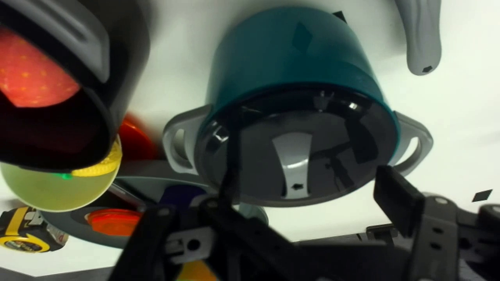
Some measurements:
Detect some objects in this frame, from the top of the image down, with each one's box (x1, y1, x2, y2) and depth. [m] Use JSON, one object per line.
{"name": "gray plastic handle utensil", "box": [395, 0, 442, 75], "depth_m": 0.157}
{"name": "black pot", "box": [0, 0, 150, 172], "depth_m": 0.106}
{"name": "gray plastic handle utensil", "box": [0, 0, 110, 83], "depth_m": 0.095}
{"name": "teal pot with lid", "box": [163, 7, 433, 206], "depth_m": 0.132}
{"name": "red strawberry toy", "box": [0, 26, 80, 108], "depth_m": 0.152}
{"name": "gray plastic handle utensil", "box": [162, 105, 212, 175], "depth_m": 0.142}
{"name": "gray plastic handle utensil", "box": [389, 111, 433, 176], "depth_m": 0.148}
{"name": "red plastic object", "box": [119, 116, 157, 161], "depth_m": 0.259}
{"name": "yellow corn toy", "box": [71, 140, 122, 177], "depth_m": 0.188}
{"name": "gray plate", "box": [41, 160, 267, 249], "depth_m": 0.309}
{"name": "light green bowl", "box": [0, 163, 120, 212], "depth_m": 0.204}
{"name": "gray plastic handle utensil", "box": [107, 179, 155, 212], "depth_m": 0.299}
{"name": "yellow tape measure", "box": [0, 207, 67, 253], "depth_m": 0.343}
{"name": "red plastic object", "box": [87, 209, 141, 236], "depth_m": 0.322}

